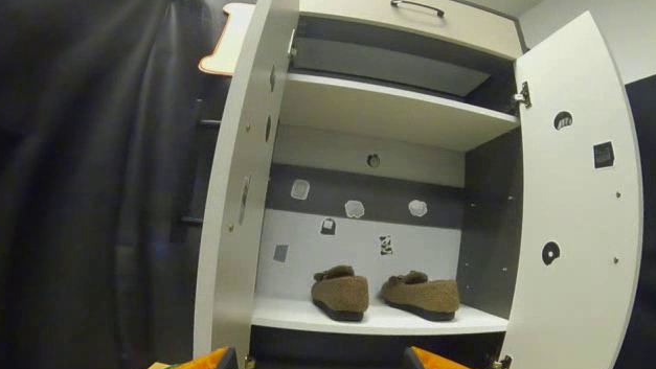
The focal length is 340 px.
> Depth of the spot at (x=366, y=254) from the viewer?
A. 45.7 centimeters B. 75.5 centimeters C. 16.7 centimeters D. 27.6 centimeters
B
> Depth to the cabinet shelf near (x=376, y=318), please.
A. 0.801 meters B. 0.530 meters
B
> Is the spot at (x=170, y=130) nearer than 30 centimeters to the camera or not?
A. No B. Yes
A
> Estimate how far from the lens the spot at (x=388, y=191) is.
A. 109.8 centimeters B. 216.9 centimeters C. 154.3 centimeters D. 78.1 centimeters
D
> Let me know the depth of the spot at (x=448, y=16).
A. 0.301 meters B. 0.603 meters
B
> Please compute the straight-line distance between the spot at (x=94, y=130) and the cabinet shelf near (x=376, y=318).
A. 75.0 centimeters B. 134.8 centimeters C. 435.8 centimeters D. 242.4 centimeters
A
